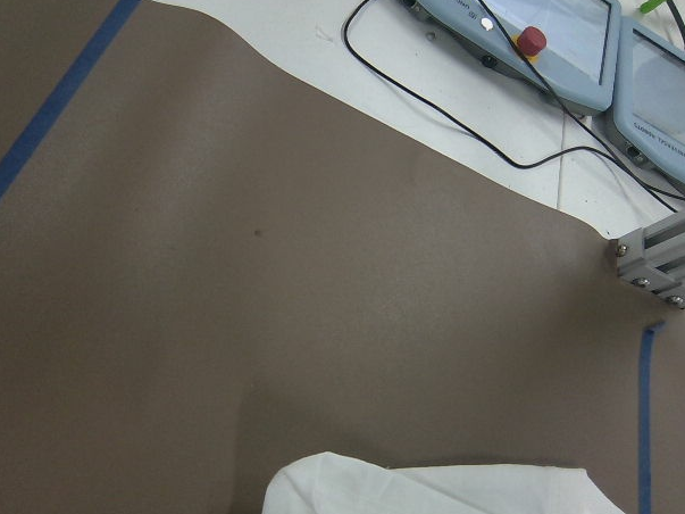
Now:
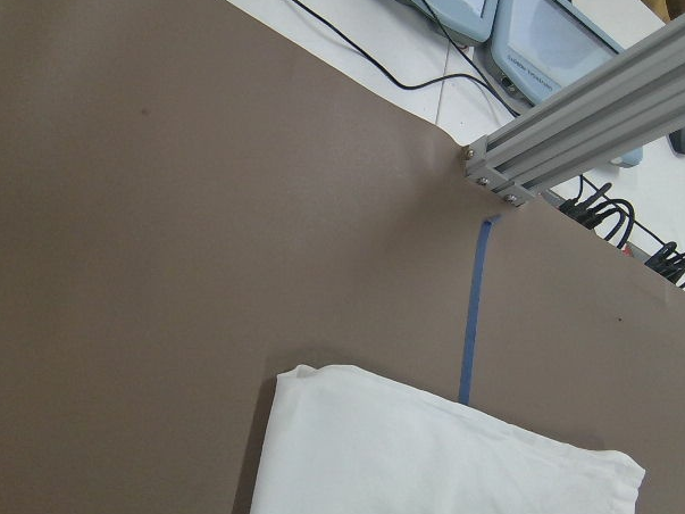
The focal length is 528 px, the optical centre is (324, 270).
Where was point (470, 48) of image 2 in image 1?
[588, 117]
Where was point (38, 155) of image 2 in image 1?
[146, 293]
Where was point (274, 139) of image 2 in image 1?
[398, 251]
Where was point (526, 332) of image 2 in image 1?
out of view
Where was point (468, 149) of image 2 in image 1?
[619, 244]
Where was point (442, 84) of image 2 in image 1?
[561, 160]
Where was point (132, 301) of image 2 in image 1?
[247, 464]
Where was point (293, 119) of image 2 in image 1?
[417, 226]
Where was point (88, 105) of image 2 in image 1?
[199, 231]
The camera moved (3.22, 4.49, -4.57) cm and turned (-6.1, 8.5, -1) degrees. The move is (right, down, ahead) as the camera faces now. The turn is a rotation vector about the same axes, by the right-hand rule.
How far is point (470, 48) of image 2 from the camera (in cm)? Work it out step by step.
In image 1: (588, 117)
Lens distortion: small
With the camera's turn undone = (588, 117) rotated by (6.1, -8.5, 1) degrees = (507, 69)
Disparity in x = 507 - 470 = 37 px
Pixels from centre = 507 - 324 = 183 px
Depth = (focal length × move right - pixels from centre × move ahead) / disparity = (528 × 3.22 - 183 × (-4.57)) / 37 = (1700.16 - (-836.31)) / 37 = 2536.47 / 37 = 68.6 cm
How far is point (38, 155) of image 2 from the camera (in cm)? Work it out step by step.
In image 1: (146, 293)
Lens distortion: small
With the camera's turn undone = (146, 293) rotated by (6.1, -8.5, 1) degrees = (53, 232)
Disparity in y = 232 - 155 = 77 px
Pixels from centre = 232 - 270 = -38 px
Depth = (focal length × move down - pixels from centre × move ahead) / disparity = (528 × 4.49 - (-38) × (-4.57)) / 77 = (2370.72 - 173.66) / 77 = 2197.06 / 77 = 28.5 cm
